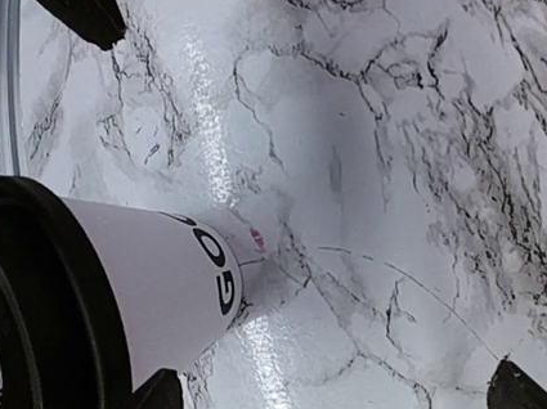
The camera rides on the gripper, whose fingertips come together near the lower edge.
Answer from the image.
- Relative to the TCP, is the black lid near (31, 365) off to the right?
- no
